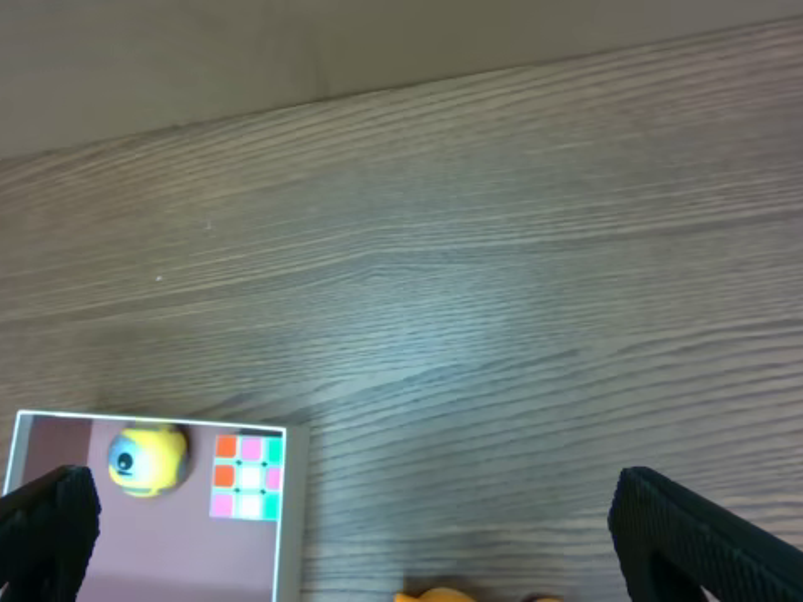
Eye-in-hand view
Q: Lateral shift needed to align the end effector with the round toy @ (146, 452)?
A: 14.5cm to the left
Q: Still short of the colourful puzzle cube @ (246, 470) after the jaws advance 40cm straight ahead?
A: no
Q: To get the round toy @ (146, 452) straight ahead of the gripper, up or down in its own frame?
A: down
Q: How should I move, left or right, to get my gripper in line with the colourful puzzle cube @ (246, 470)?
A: left
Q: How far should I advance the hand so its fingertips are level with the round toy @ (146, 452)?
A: 23.6cm
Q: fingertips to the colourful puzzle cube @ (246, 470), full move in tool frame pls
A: 7.0cm to the left, 19.5cm down, 22.2cm forward
